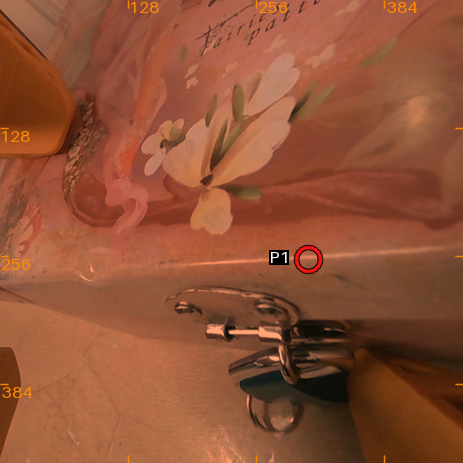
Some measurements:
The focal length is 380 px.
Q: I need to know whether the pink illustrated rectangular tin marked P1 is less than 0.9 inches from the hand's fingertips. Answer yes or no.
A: No.
